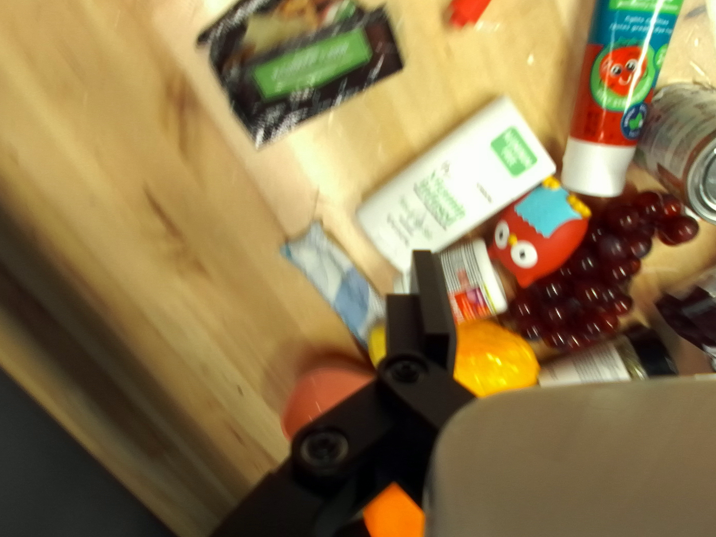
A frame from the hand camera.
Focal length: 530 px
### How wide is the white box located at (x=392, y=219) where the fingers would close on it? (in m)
Something like 0.056 metres.

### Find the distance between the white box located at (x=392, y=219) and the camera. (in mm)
Approximately 331 millimetres.

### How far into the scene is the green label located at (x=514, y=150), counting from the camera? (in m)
Roughly 0.301 metres from the viewpoint.

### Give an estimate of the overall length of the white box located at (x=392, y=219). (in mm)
Roughly 115 millimetres.

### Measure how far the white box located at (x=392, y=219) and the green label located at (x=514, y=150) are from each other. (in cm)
I'd say 8.3 centimetres.

